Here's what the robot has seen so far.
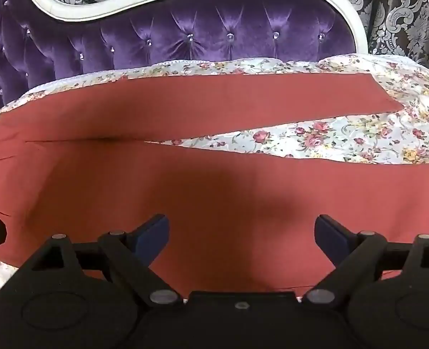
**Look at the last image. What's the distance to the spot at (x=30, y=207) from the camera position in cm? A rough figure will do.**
31 cm

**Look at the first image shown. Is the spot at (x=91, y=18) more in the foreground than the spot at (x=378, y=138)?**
no

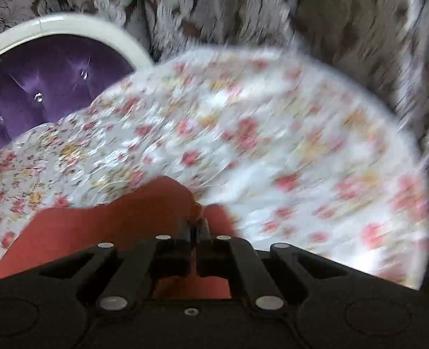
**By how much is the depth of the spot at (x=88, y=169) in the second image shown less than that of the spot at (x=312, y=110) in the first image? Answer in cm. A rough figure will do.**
7 cm

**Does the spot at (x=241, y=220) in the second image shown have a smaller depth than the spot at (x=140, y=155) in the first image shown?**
yes

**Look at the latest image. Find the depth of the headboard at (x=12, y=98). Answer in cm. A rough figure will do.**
39 cm

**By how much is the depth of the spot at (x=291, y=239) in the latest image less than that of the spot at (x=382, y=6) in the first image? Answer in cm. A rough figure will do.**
24 cm

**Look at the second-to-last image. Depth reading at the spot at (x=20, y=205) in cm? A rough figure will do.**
31 cm

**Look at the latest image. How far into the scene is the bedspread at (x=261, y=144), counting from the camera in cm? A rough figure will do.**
31 cm

